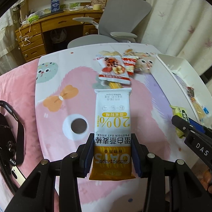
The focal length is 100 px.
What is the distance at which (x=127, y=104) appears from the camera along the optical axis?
0.392 feet

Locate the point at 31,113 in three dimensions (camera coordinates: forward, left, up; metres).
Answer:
(0.371, 0.343, -0.030)

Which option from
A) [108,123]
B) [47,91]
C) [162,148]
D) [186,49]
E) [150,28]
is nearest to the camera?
[108,123]

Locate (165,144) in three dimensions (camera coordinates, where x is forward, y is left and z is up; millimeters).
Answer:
(241, -170, -111)

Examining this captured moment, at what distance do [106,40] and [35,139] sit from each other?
0.97 metres

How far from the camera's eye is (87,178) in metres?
0.19

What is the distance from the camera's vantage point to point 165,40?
1.570ft

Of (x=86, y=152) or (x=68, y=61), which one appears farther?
(x=68, y=61)

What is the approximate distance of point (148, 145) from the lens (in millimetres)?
236

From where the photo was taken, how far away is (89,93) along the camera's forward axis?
11.43 inches

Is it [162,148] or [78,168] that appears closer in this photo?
[78,168]

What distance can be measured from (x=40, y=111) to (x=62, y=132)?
0.10 metres

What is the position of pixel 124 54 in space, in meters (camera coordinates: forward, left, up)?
(0.405, -0.079, 0.233)

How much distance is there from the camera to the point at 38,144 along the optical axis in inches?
13.11

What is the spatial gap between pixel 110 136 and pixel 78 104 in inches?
7.36

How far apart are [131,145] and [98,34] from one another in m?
1.13

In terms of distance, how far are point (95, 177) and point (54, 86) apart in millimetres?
291

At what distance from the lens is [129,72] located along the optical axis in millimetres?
319

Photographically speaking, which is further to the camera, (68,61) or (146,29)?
(146,29)

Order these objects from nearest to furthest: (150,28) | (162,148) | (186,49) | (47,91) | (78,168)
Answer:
1. (78,168)
2. (162,148)
3. (47,91)
4. (186,49)
5. (150,28)

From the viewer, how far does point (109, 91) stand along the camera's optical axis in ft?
0.42

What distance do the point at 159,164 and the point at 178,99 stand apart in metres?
0.29

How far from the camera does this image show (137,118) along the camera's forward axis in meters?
0.27
